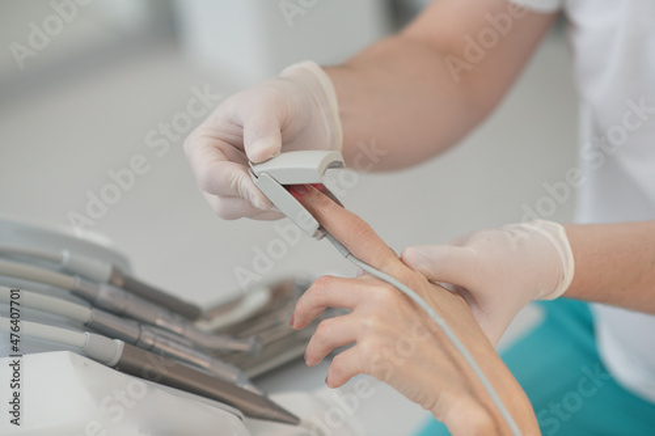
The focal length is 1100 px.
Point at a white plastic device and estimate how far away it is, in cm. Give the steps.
Pixel: (295, 176)
Edges: (292, 220), (300, 151)
Size in the image = √((300 - 292)² + (220 - 151)²) = 69 px
Actual size ≈ 4.5 cm
Distance = focal length × actual size / size in the image = 1100 × 4.5 / 69 = 71.7 cm
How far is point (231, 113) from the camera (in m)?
0.82
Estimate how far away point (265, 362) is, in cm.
92.7
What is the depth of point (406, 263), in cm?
70.9
